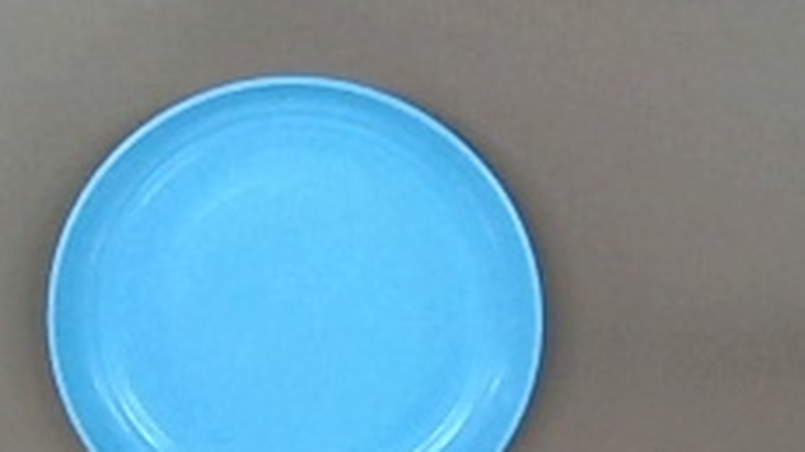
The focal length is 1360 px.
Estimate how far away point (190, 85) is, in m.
0.55
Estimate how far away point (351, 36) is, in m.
0.55
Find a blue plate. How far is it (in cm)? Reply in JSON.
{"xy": [295, 317], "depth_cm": 56.4}
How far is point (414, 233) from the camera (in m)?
0.56
